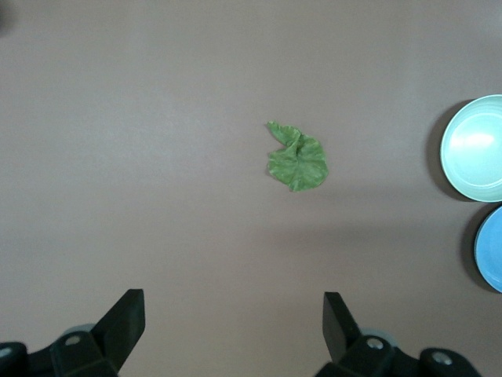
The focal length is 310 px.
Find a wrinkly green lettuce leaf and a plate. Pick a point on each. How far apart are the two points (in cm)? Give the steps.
Wrinkly green lettuce leaf: pixel (299, 165), depth: about 58.0 cm
Plate: pixel (471, 144), depth: about 57.3 cm
Offset in the image plane: about 33.1 cm
Depth offset = 58.0 - 57.3 = 0.7 cm
Distance = sqrt(offset in the image plane^2 + depth offset^2) = sqrt(33.1^2 + 0.7^2) = 33.1 cm
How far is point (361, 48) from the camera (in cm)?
56.8
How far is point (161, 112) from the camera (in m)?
0.578
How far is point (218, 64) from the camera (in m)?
0.570
